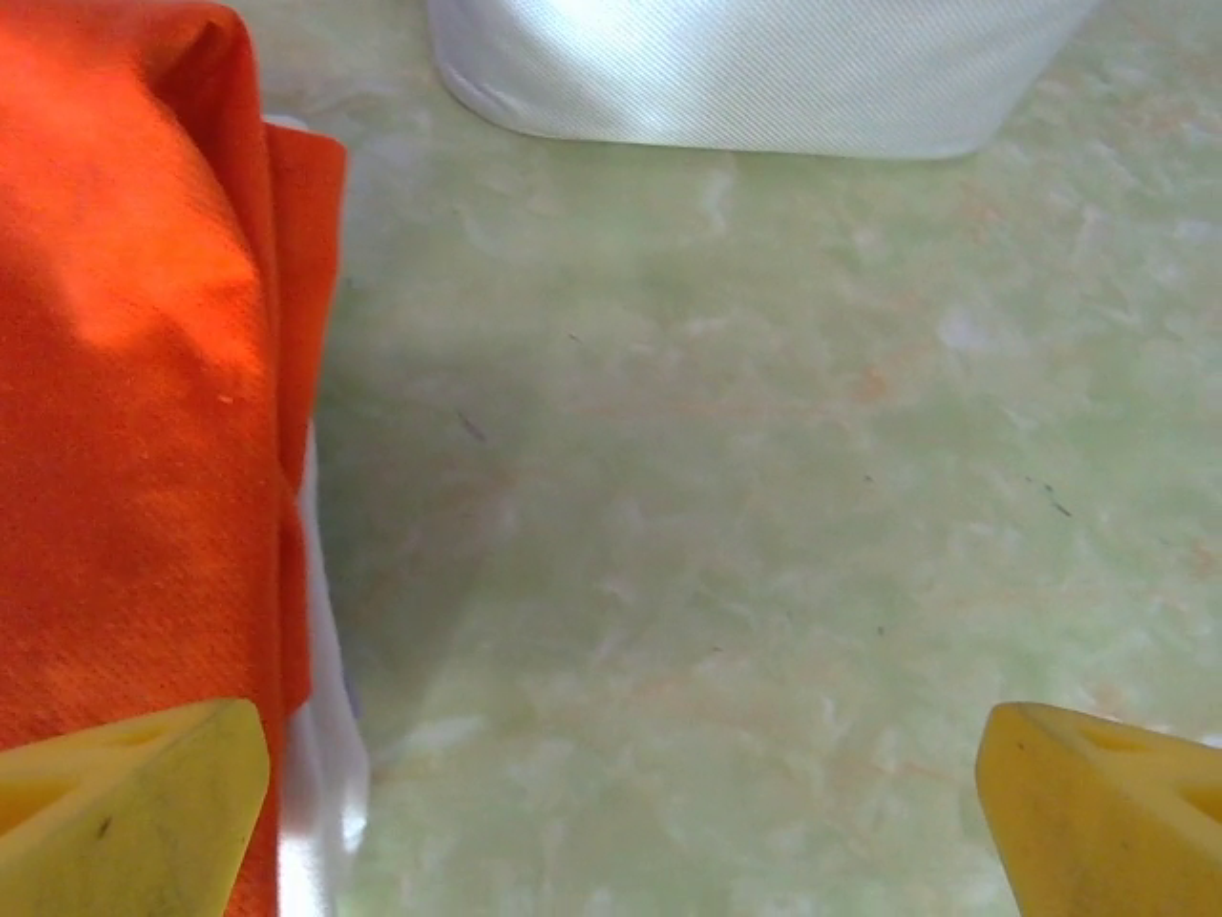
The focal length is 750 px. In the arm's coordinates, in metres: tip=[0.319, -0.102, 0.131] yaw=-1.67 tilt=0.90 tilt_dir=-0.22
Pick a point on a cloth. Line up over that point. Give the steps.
Cloth: at (167, 220)
Spot straight below the gripper: (557, 726)
Error right in the image ≈ -0.080 m
Error up in the image ≈ 0.081 m
Image right, in the arm's axes = (cos(yaw), sin(yaw)) = (cos(-1.67), sin(-1.67)) = (-0.099, -0.995)
Image up, in the arm's axes = (-sin(yaw), cos(yaw)) = (0.995, -0.099)
Move = error right × image right + error up × image up = -0.080 × (-0.099, -0.995) + 0.081 × (0.995, -0.099) = (0.089, 0.072) m
Target = tip + move = (0.319, -0.102) + (0.089, 0.072) = (0.408, -0.030) m
Length of the move = √(0.089² + 0.072²) = 0.114 m
Already lined up (within 0.02 m)? 0.114 ≥ 0.02, so no
